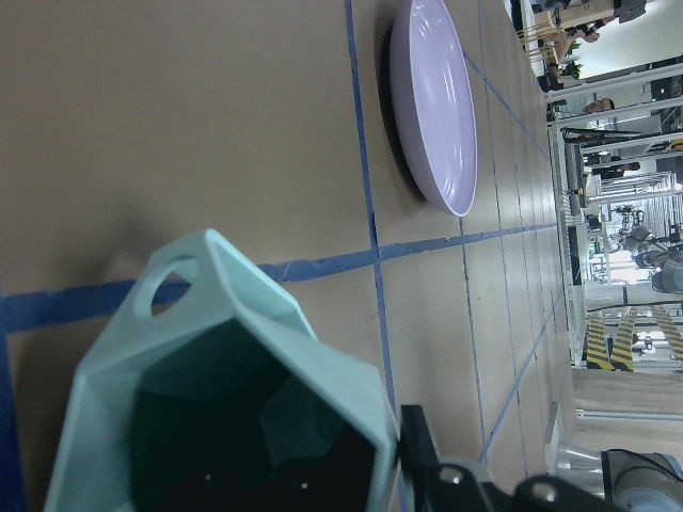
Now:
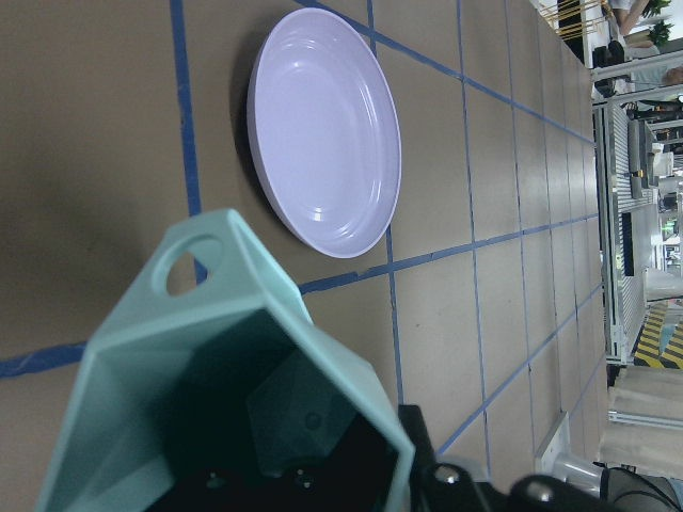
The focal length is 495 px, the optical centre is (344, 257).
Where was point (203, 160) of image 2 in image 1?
[366, 112]
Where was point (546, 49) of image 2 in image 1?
[522, 68]
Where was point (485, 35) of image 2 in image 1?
[492, 46]
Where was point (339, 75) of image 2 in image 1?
[432, 56]
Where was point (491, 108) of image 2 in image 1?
[500, 111]
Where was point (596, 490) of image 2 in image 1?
[598, 471]
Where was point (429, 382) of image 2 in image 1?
[487, 355]
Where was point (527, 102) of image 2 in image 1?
[517, 112]
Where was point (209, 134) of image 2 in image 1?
[368, 90]
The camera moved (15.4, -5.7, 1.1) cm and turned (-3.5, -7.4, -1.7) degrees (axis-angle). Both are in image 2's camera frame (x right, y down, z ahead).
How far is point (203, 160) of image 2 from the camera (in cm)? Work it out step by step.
Match in image 1: (366, 112)
Lens distortion: small
Corrected for the turn = (366, 112) rotated by (3.5, 7.4, 1.7) degrees = (437, 78)
Disparity in x = 437 - 203 = 234 px
Pixels from centre = 437 - 344 = 93 px
Depth = (focal length × move right - pixels from centre × move ahead) / disparity = (495 × 15.4 - 93 × 1.1) / 234 = (7623 - 102.3) / 234 = 7520.7 / 234 = 32.1 cm
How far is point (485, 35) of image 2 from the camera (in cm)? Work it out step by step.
Match in image 1: (492, 46)
Lens distortion: small
Corrected for the turn = (492, 46) rotated by (3.5, 7.4, 1.7) degrees = (578, 3)
Disparity in x = 578 - 485 = 93 px
Pixels from centre = 578 - 344 = 234 px
Depth = (focal length × move right - pixels from centre × move ahead) / disparity = (495 × 15.4 - 234 × 1.1) / 93 = (7623 - 257.4) / 93 = 7365.6 / 93 = 79.2 cm
